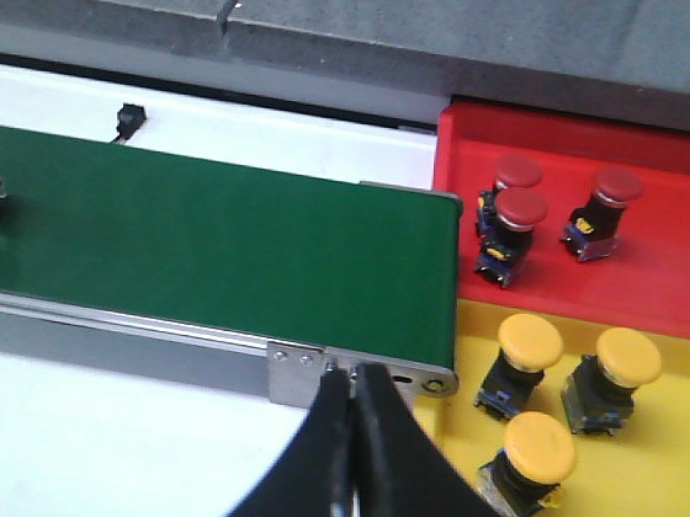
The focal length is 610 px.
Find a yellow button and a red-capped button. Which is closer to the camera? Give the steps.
Yellow button: at (539, 447), depth ≈ 31.7 cm
Red-capped button: at (619, 184), depth ≈ 46.8 cm
Comparison: 31.7 < 46.8
Answer: yellow button
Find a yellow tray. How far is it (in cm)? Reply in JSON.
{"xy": [659, 488], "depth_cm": 38.3}
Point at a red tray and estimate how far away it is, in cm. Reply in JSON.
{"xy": [675, 278], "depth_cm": 50.9}
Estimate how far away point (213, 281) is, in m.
0.382
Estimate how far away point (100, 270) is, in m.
0.380
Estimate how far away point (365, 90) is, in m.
0.603
